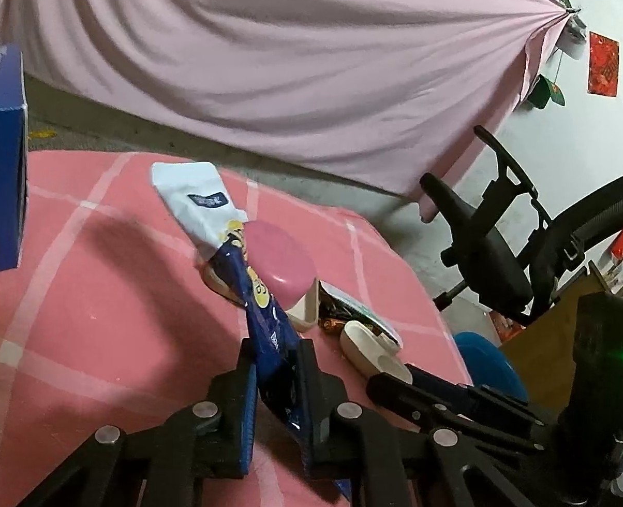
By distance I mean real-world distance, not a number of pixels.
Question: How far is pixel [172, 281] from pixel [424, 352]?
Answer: 21.1 cm

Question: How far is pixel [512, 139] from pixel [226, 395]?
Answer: 141.2 cm

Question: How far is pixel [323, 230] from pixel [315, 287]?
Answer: 8.7 cm

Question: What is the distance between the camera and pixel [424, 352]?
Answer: 25.5 cm

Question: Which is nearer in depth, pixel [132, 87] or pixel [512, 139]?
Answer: pixel [132, 87]

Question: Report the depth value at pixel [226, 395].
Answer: 8.2 cm

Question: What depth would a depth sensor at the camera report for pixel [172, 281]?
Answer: 15.7 cm

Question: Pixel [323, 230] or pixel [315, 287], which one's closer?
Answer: pixel [315, 287]

